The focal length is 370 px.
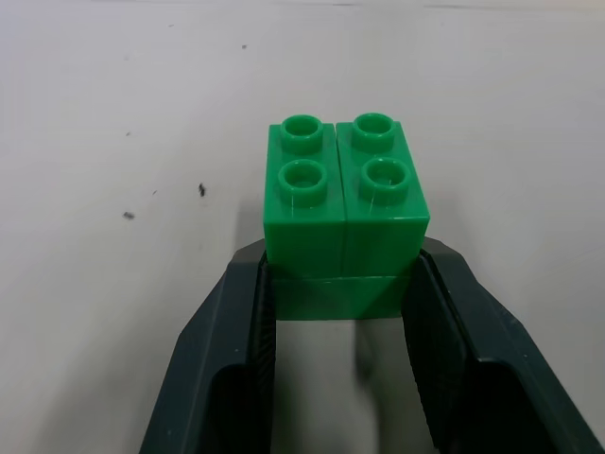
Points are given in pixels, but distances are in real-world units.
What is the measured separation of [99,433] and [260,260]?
0.053 meters

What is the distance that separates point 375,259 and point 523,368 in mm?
34

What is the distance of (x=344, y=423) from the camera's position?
81 mm

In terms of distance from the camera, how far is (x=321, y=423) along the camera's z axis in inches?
3.18

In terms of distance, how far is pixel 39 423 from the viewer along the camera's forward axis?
83mm

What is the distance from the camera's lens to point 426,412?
76mm

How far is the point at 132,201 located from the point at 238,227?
0.039 meters

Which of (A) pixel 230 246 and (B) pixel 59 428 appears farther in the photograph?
(A) pixel 230 246

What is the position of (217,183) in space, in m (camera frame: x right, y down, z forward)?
(-0.030, -0.016, 0.131)

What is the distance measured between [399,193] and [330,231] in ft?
0.052

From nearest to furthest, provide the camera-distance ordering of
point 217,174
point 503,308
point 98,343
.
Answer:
1. point 503,308
2. point 98,343
3. point 217,174

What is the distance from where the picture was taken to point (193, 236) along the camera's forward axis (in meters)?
0.117

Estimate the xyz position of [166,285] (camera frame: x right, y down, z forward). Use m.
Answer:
(-0.038, 0.016, 0.104)

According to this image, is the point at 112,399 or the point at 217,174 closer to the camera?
the point at 112,399

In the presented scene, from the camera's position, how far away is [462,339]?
0.201 feet

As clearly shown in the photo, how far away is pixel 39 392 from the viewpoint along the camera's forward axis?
86mm

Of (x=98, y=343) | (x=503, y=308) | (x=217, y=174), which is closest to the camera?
(x=503, y=308)

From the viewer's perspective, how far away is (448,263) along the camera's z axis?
76mm

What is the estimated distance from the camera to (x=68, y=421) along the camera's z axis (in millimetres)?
83

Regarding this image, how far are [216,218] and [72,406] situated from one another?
63 millimetres

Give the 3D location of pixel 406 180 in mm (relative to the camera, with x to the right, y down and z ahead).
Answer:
(21, -10, 76)

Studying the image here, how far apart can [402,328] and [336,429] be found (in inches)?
1.13

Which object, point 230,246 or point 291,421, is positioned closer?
point 291,421
